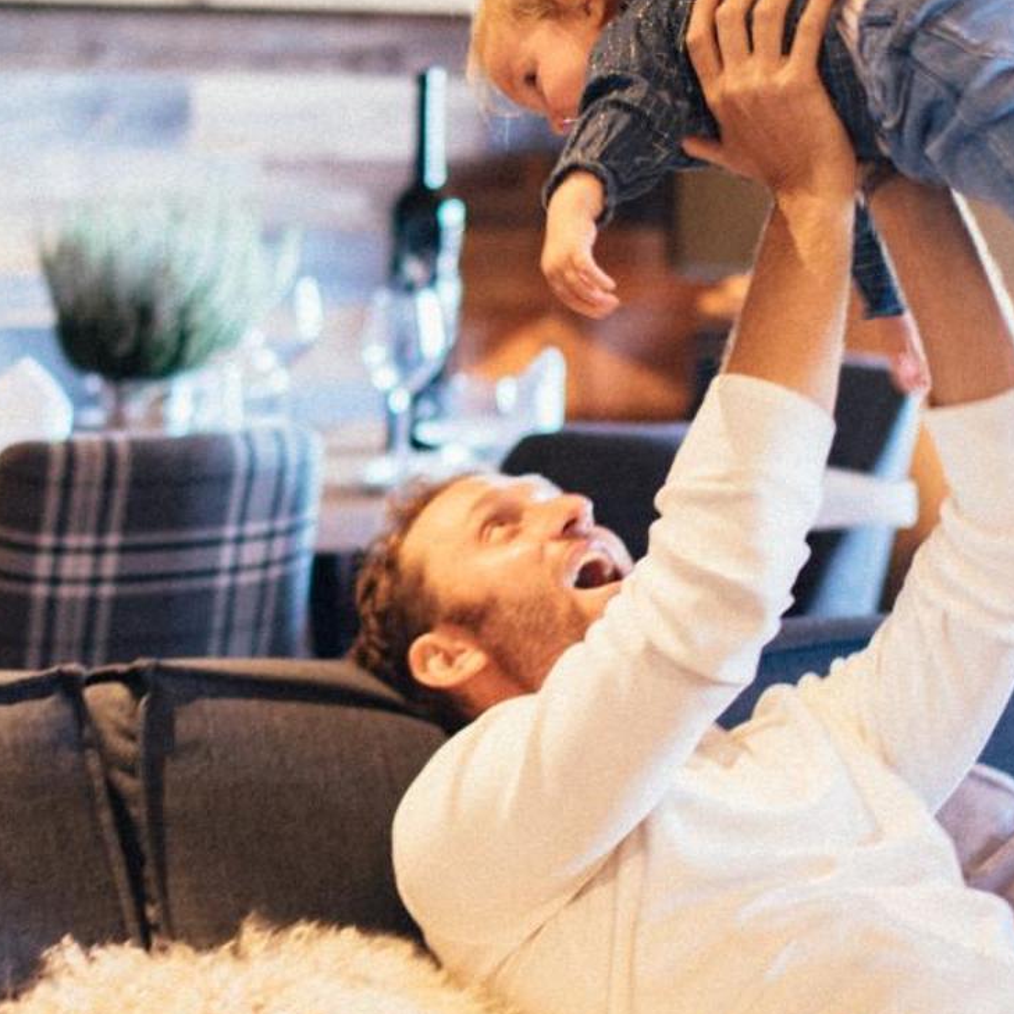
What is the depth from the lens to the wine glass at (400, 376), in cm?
383.4
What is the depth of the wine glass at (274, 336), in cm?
414.5
